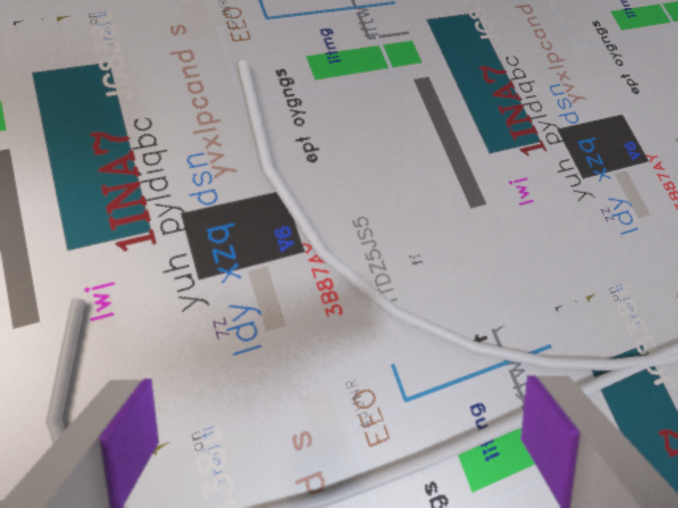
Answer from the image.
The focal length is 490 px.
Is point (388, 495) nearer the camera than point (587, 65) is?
yes
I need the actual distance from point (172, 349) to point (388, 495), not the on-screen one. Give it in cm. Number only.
8.6
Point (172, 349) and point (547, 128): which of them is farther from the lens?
point (547, 128)
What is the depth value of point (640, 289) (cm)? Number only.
20.7
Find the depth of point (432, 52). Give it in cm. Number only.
22.9
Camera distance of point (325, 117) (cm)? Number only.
20.6
